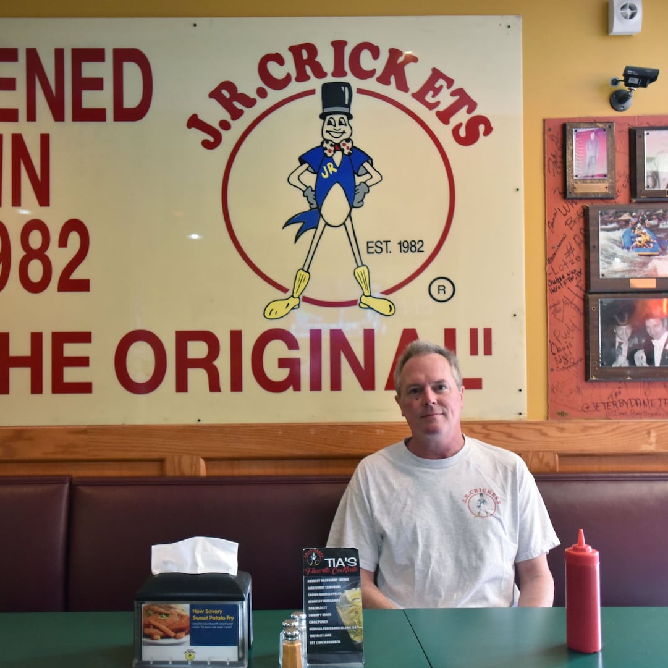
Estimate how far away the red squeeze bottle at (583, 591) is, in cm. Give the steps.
Opposite edges: (581, 529), (583, 653)
Actual span ≈ 22.5 cm
Span in pixels = sqrt((583 - 581)^2 + (653 - 529)^2) = 124 px
Focal length ≈ 730 px
Distance from the camera = focal length * actual span / span in pixels = 730 * 22.5 / 124 = 132.5 cm
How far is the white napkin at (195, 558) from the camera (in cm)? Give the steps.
Opposite edges: (151, 555), (237, 555)
Actual span ≈ 16.9 cm
Span in pixels = 237 - 151 = 86 px
Distance from the camera = focal length * actual span / span in pixels = 730 * 16.9 / 86 = 143.5 cm
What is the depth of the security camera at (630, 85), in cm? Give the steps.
Opposite edges: (614, 110), (656, 68)
Actual span ≈ 20.7 cm
Span in pixels = sqrt((656 - 614)^2 + (110 - 68)^2) = 59 px
Distance from the camera = focal length * actual span / span in pixels = 730 * 20.7 / 59 = 256.1 cm
